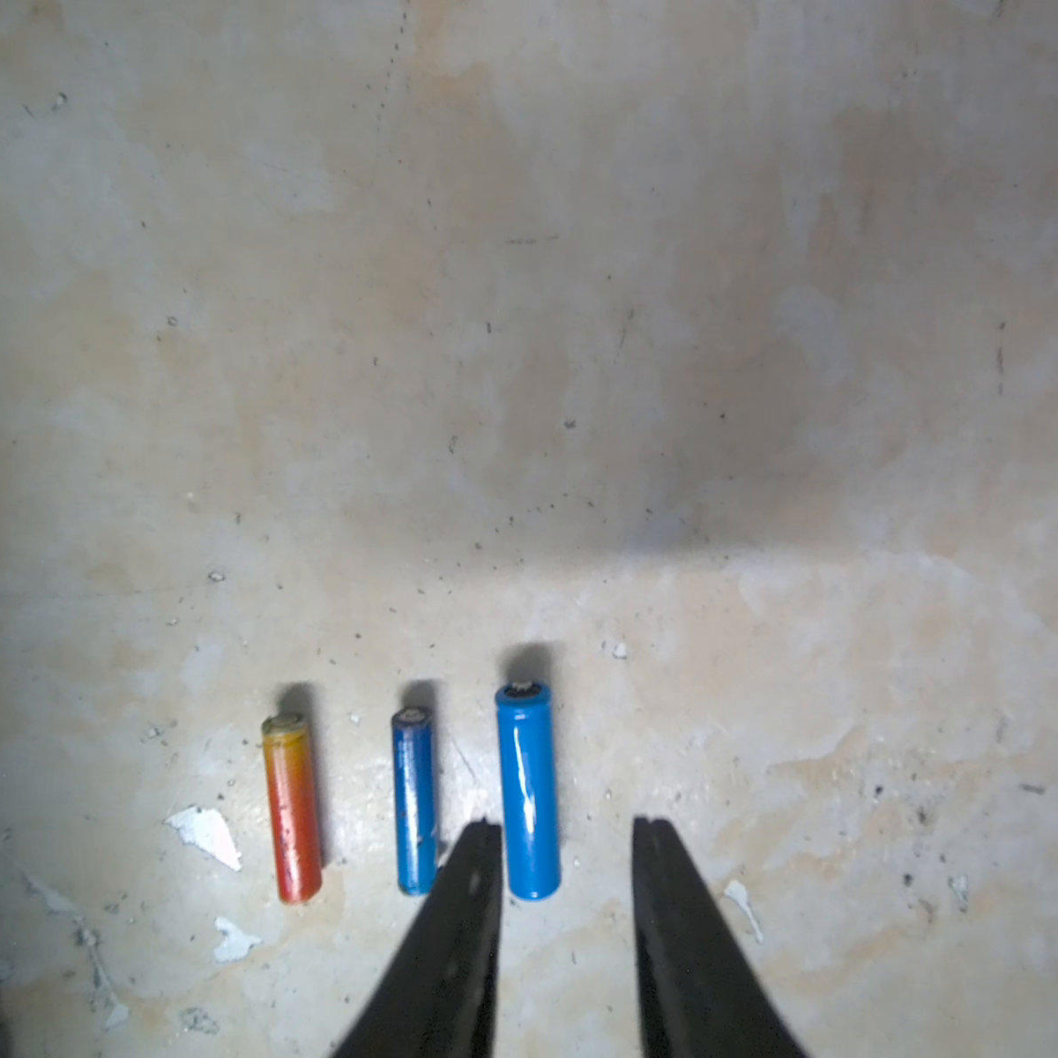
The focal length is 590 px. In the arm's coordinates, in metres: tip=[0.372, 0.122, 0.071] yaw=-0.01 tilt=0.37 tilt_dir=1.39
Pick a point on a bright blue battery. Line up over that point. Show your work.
Bright blue battery: pixel (521, 699)
Where the gripper would land: (529, 728)
Offset right in the image ≈ -0.002 m
Offset up in the image ≈ 0.006 m
Image right, in the arm's axes = (cos(yaw), sin(yaw)) = (cos(-0.01), sin(-0.01)) = (1.000, -0.010)
Image up, in the arm's axes = (-sin(yaw), cos(yaw)) = (0.010, 1.000)
Move = offset right × image right + offset up × image up = -0.002 × (1.000, -0.010) + 0.006 × (0.010, 1.000) = (-0.002, 0.006) m
Target = tip + move = (0.372, 0.122) + (-0.002, 0.006) = (0.370, 0.128) m
Length of the move = √((-0.002)² + 0.006²) = 0.006 m
Already lined up (within 0.02 m)? 0.006 < 0.02, so yes
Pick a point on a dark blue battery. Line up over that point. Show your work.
Dark blue battery: pixel (410, 725)
Where the gripper would land: (529, 728)
Offset right in the image ≈ -0.029 m
Offset up in the image ≈ 0.000 m
Image right, in the arm's axes = (cos(yaw), sin(yaw)) = (cos(-0.01), sin(-0.01)) = (1.000, -0.010)
Image up, in the arm's axes = (-sin(yaw), cos(yaw)) = (0.010, 1.000)
Move = offset right × image right + offset up × image up = -0.029 × (1.000, -0.010) + 0.000 × (0.010, 1.000) = (-0.029, 0.000) m
Target = tip + move = (0.372, 0.122) + (-0.029, 0.000) = (0.343, 0.122) m
Length of the move = √((-0.029)² + 0.000²) = 0.029 m
Already lined up (within 0.02 m)? 0.029 ≥ 0.02, so no
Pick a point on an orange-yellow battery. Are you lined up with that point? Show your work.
Orange-yellow battery: pixel (286, 740)
Where the gripper would land: (529, 728)
Offset right in the image ≈ -0.057 m
Offset up in the image ≈ -0.003 m
Image right, in the arm's axes = (cos(yaw), sin(yaw)) = (cos(-0.01), sin(-0.01)) = (1.000, -0.010)
Image up, in the arm's axes = (-sin(yaw), cos(yaw)) = (0.010, 1.000)
Move = offset right × image right + offset up × image up = -0.057 × (1.000, -0.010) + (-0.003) × (0.010, 1.000) = (-0.057, -0.002) m
Target = tip + move = (0.372, 0.122) + (-0.057, -0.002) = (0.315, 0.120) m
Length of the move = √((-0.057)² + (-0.002)²) = 0.057 m
Lined up (within 0.02 m)? 0.057 ≥ 0.02, so no
